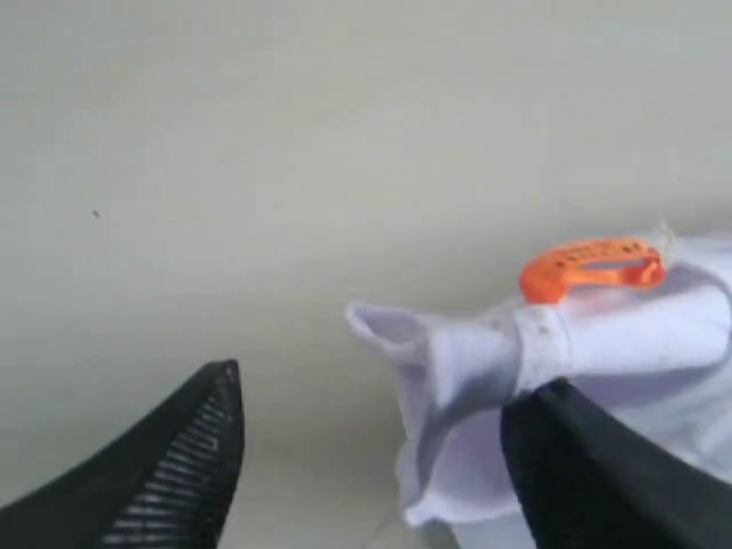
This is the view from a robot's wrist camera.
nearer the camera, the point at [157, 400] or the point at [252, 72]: the point at [157, 400]
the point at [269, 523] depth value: 28.3cm
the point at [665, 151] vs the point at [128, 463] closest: the point at [128, 463]
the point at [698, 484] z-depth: 7.0cm
